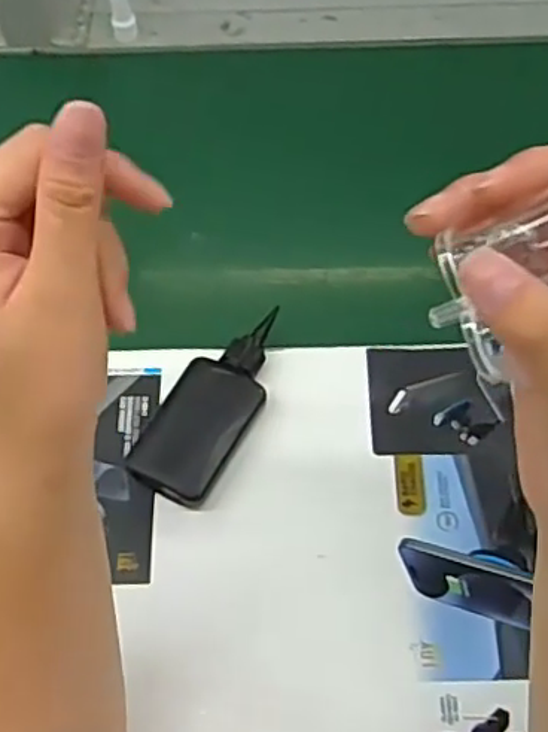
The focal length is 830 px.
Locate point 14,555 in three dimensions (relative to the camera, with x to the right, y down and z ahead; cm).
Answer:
(-9.1, 6.6, 28.9)

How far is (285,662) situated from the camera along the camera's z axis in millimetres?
475

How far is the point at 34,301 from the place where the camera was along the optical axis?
25.6 centimetres

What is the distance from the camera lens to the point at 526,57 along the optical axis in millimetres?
657

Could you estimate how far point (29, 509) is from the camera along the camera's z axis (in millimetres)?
283

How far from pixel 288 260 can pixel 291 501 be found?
38.3cm

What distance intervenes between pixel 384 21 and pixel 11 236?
57.9cm

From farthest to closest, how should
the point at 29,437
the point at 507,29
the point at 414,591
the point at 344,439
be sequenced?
the point at 507,29 → the point at 344,439 → the point at 414,591 → the point at 29,437

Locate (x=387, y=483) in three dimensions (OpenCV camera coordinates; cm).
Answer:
(7.1, 7.4, 51.8)

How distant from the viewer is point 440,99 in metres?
0.717

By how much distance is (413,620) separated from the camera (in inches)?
18.51

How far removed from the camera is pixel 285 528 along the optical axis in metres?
0.509

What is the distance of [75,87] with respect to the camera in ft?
2.683

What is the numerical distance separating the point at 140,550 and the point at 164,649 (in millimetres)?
60

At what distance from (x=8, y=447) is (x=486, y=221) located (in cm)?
16.6

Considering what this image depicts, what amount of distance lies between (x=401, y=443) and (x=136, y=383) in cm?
17.9

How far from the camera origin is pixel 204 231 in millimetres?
858

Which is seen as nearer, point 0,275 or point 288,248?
point 0,275

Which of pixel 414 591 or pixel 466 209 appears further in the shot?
pixel 414 591

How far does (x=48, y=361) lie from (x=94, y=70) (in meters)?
0.626

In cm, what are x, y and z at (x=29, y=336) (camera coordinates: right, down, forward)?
(-7.5, -0.9, 25.7)

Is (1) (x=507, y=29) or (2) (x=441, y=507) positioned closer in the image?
(2) (x=441, y=507)

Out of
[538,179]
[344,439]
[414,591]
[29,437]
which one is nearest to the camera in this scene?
[538,179]
